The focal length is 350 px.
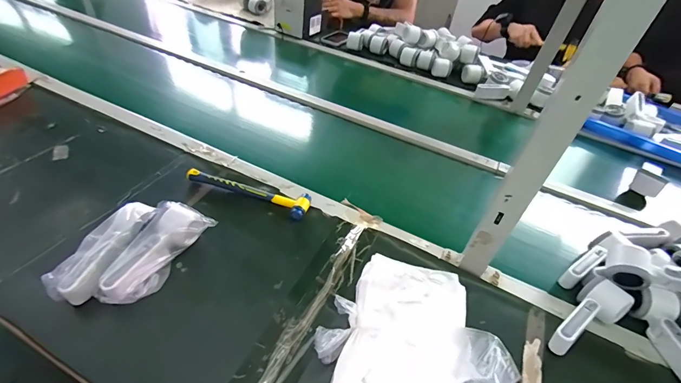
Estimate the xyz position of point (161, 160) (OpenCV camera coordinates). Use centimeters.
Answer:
(-37.0, -6.4, 72.4)

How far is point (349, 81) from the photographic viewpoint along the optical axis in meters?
2.04

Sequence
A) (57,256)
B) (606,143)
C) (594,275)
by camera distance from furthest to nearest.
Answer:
(606,143), (594,275), (57,256)

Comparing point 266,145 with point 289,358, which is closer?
point 289,358

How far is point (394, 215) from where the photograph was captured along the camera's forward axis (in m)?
0.74

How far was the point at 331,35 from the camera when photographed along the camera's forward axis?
4.433 feet

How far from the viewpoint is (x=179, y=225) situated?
21.83 inches

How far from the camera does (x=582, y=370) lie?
506mm

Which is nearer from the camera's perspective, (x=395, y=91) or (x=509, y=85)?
(x=509, y=85)

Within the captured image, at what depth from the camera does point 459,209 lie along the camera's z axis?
73.0 cm

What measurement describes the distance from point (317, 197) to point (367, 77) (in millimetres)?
1510

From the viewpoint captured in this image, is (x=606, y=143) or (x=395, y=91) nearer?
(x=606, y=143)

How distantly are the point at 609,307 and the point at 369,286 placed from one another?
37.8 centimetres

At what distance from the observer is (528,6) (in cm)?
142.4

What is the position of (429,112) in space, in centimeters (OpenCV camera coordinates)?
(56.4, -49.9, 222.3)

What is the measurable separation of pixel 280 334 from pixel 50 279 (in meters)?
0.32

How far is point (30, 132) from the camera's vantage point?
733 millimetres

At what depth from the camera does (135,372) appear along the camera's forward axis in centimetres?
55.7

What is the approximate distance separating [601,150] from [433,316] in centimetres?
89.2

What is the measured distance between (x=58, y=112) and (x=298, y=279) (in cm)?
70.2

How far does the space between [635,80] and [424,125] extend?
1.17 metres

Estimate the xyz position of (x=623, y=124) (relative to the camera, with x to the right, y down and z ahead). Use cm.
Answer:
(81.9, -19.3, 101.4)

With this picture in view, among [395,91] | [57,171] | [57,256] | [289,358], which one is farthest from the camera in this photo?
[395,91]
